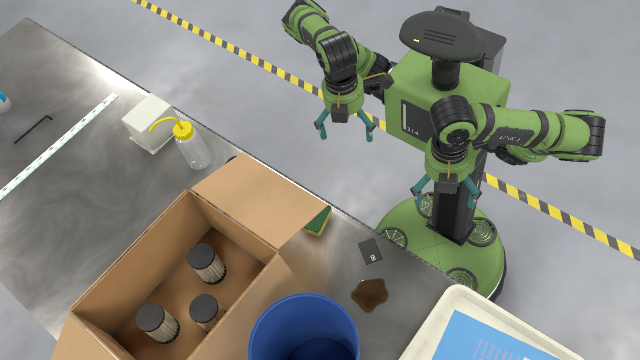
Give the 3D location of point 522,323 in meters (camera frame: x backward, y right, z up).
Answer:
(-1.341, 0.505, -0.358)

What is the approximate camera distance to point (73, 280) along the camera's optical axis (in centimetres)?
160.6

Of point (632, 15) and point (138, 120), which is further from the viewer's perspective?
point (632, 15)

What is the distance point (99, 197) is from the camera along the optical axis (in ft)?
5.768

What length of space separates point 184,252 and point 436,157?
3.027 ft

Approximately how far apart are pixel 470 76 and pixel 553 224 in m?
1.391

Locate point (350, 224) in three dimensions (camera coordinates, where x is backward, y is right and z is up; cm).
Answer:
(-157.9, 9.0, -13.1)

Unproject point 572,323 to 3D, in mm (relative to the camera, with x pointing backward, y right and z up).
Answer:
(-2200, 1033, -587)

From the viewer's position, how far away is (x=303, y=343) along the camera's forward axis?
140.7cm

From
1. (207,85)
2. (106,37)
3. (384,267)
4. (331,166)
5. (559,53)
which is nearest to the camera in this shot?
(384,267)

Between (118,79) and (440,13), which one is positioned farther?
(118,79)

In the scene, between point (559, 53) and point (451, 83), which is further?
point (559, 53)

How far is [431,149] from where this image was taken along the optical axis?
941 millimetres

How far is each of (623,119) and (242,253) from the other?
2.131m

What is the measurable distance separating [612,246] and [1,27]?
4043mm

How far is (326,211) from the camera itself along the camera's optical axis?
5.173ft

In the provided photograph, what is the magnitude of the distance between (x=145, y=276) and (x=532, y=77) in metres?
2.311

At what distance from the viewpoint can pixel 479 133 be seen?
869 millimetres

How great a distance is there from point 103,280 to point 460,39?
1.028 meters

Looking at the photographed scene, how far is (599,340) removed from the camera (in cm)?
215.1

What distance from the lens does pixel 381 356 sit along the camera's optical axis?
1367mm

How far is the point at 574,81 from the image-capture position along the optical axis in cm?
285.2

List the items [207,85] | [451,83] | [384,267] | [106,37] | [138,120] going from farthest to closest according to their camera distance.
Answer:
[106,37] > [207,85] > [138,120] > [384,267] > [451,83]
